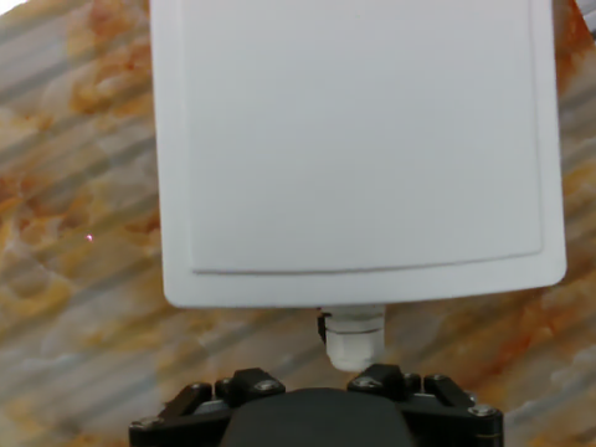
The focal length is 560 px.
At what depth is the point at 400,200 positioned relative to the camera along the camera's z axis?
0.232 meters

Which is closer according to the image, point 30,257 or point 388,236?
point 388,236

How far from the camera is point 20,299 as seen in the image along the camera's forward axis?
16.76 inches

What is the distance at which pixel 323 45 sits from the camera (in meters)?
0.233

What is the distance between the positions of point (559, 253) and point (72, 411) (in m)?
0.360

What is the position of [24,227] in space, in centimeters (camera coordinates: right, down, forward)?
(-20.3, 0.3, 42.7)

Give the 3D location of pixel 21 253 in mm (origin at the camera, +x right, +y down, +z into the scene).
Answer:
(-205, 23, 427)

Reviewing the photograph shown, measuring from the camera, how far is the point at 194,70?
232 mm

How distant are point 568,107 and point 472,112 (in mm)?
250

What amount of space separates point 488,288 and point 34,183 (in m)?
0.344

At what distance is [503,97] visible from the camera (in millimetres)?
236

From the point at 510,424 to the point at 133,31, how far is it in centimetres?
41.8

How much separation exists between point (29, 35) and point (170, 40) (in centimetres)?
25.7

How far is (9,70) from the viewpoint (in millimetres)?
431

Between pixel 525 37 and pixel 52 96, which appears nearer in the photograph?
pixel 525 37

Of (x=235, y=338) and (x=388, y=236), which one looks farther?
(x=235, y=338)

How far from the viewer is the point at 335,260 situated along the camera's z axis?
23.1 cm

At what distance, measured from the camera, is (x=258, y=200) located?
0.231 metres

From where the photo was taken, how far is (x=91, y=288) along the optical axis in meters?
0.427

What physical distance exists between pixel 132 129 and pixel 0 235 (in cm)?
12.4

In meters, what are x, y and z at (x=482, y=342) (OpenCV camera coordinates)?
(0.143, 0.092, 0.431)
